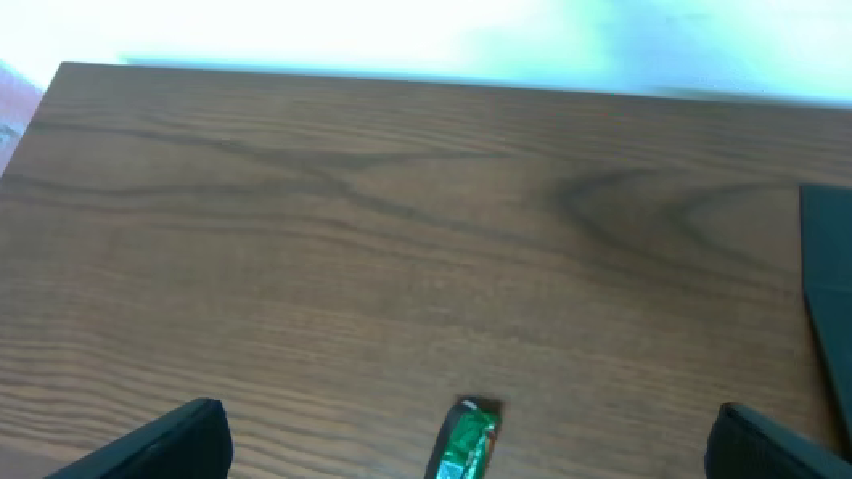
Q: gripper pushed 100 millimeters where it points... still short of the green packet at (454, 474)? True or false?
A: True.
